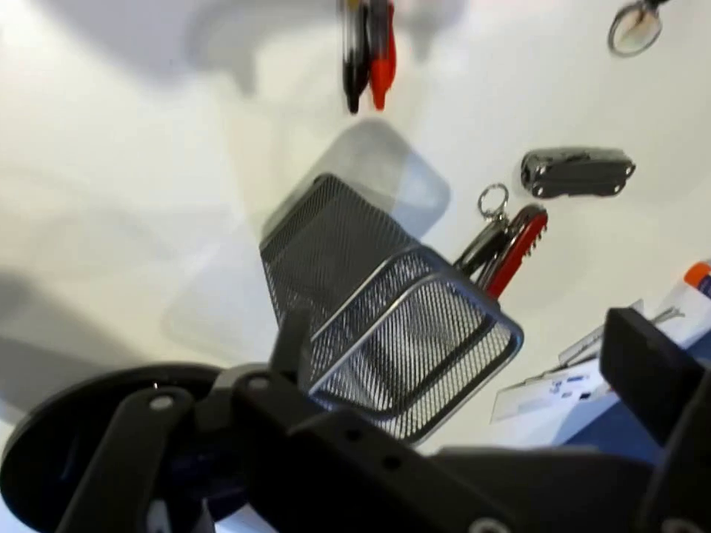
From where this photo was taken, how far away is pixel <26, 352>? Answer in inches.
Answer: 13.0 inches
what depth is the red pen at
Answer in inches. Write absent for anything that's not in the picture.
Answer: 11.8 inches
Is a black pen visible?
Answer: yes
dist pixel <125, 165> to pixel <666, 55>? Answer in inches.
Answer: 14.6 inches
